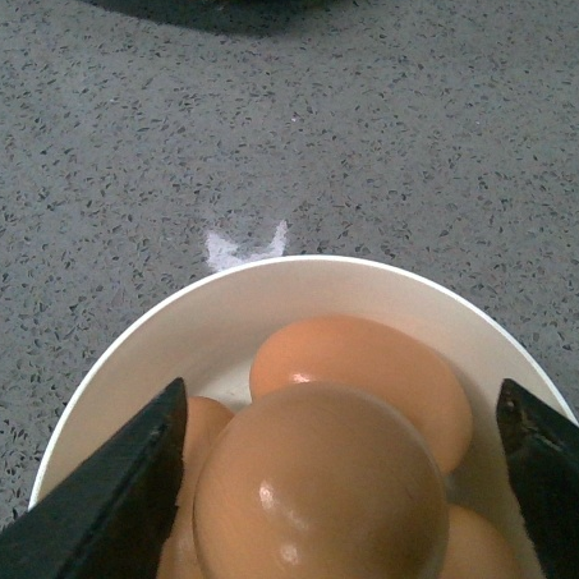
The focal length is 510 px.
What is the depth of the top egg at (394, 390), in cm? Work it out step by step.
Actual size ≈ 5.3 cm
Opposite edges: (266, 341), (472, 421)
Apparent size = √((472 − 266)² + (421 − 341)²) = 221 px
Depth = focal length × actual size / apparent size = 510 × 5.3 / 221 = 12.2 cm
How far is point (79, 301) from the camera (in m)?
0.17
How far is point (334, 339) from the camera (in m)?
0.12
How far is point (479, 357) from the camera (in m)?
0.12
